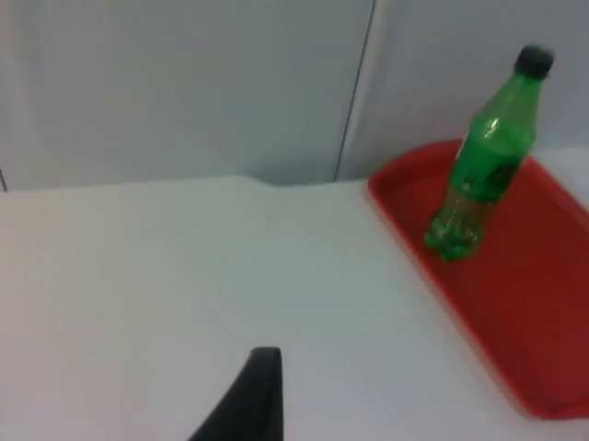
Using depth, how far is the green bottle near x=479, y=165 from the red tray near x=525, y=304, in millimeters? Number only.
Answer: 178
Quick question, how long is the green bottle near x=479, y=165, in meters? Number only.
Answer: 0.254
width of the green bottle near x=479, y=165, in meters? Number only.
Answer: 0.058
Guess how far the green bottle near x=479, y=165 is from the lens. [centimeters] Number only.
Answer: 56.3
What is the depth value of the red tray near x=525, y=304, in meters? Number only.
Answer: 0.632
